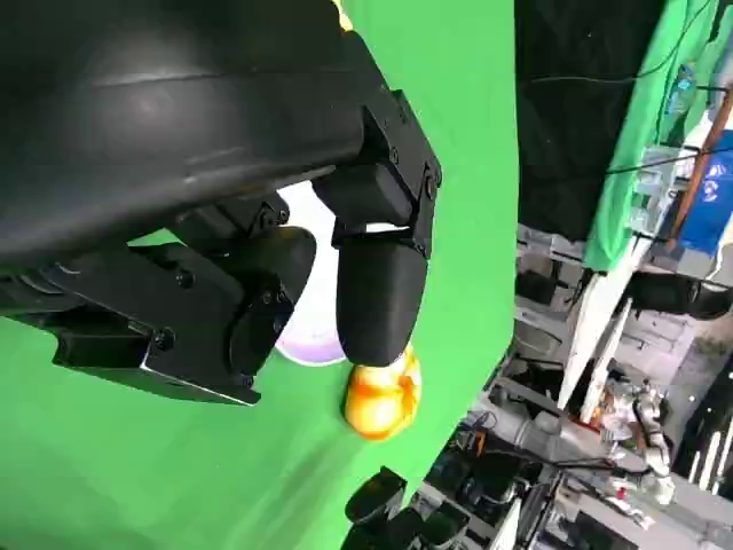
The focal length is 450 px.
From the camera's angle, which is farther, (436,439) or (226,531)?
(436,439)

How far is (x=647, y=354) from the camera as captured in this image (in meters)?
4.333

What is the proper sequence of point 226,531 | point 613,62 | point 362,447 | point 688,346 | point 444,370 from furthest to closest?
point 688,346 > point 613,62 > point 444,370 > point 362,447 > point 226,531

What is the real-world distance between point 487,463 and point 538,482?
1.125 feet

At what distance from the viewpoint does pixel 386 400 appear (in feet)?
1.384

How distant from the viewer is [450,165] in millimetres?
457

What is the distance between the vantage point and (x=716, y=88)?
1115 mm

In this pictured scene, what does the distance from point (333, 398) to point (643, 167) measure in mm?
775

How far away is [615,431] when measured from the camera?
2630 millimetres

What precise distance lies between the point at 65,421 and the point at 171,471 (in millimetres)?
87

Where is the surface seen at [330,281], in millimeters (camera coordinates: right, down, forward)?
(-33, 4, 359)

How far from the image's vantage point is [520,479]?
263.1 centimetres

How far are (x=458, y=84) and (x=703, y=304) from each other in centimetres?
319.2

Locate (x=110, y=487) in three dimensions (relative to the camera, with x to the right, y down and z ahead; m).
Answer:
(-0.151, 0.122, 0.257)

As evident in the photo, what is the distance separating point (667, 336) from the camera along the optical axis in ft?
13.895

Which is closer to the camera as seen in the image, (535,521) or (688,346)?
(535,521)

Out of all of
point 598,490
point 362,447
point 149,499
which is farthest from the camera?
point 598,490

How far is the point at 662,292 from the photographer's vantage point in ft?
9.807

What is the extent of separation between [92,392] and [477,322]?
53.0 cm

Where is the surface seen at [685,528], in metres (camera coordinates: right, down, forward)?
(1.771, 1.434, 2.526)

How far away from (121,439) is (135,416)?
1.4 cm

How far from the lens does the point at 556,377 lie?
10.969 ft

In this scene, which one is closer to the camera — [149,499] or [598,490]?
[149,499]
